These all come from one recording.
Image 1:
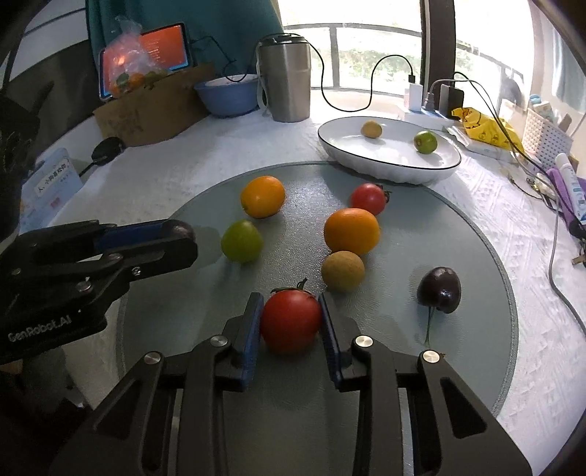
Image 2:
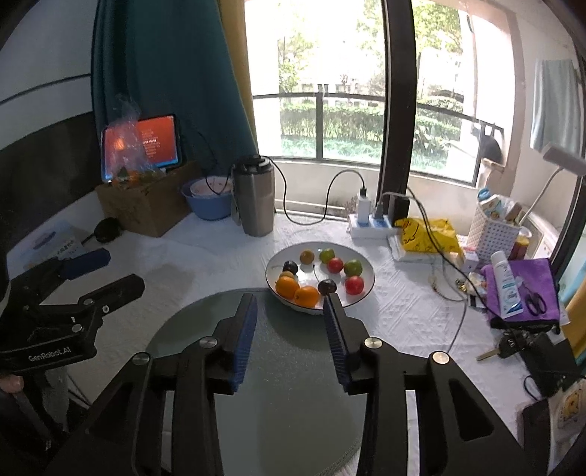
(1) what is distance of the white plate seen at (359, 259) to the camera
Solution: Approximately 40.2 centimeters.
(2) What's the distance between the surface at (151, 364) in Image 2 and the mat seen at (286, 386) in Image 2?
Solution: Approximately 22.0 centimeters.
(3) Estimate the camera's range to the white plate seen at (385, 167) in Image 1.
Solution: Approximately 17.8 centimeters.
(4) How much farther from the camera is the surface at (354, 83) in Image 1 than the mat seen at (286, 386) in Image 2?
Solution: 130.2 centimeters.
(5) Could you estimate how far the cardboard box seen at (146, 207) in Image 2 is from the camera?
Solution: Approximately 45.6 centimeters.
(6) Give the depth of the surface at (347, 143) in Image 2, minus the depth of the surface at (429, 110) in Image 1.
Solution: 153.5 centimeters.
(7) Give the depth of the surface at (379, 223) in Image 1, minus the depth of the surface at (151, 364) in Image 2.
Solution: 11.3 centimeters.
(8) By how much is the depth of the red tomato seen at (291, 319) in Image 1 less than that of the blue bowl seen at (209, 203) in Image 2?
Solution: 42.9 centimeters.
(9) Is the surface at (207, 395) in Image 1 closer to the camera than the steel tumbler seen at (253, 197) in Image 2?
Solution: Yes.
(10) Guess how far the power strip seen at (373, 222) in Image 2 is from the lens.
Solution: Approximately 51.3 centimeters.
